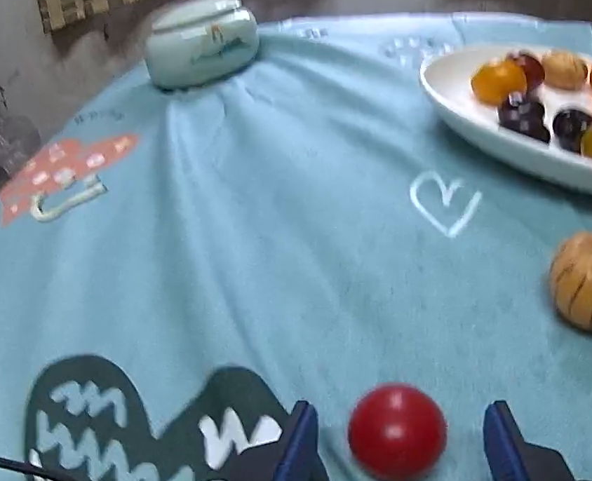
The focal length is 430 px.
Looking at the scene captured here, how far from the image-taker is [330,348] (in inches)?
6.43

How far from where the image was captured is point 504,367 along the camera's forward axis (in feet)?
0.46

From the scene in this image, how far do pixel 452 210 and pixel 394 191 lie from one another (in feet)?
0.12

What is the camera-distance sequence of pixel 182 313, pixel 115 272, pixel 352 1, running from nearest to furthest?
pixel 182 313
pixel 115 272
pixel 352 1

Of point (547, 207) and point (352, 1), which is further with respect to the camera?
point (352, 1)

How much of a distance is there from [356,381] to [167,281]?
0.11 meters

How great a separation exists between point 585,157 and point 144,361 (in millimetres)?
251

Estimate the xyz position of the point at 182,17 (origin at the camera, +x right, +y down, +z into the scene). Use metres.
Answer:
(-0.140, -0.252, 0.433)

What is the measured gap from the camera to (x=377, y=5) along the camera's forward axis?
98.2cm

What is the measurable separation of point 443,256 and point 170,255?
5.50 inches

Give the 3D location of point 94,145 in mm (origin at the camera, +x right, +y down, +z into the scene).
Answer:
(-197, -94, 377)

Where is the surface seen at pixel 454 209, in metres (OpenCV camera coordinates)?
(0.082, -0.018, 0.215)

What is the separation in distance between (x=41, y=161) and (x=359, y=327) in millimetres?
374

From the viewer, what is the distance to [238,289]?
196 millimetres

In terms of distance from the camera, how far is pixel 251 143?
1.010 ft

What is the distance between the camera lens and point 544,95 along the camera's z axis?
31.8 centimetres

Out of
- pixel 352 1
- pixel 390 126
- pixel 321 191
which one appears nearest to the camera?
pixel 321 191

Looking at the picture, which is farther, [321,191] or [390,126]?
[390,126]

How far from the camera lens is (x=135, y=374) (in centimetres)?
16.9

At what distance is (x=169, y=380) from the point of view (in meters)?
0.16

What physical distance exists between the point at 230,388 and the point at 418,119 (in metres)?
0.23

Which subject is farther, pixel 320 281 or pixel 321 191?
pixel 321 191

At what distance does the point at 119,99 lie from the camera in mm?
473
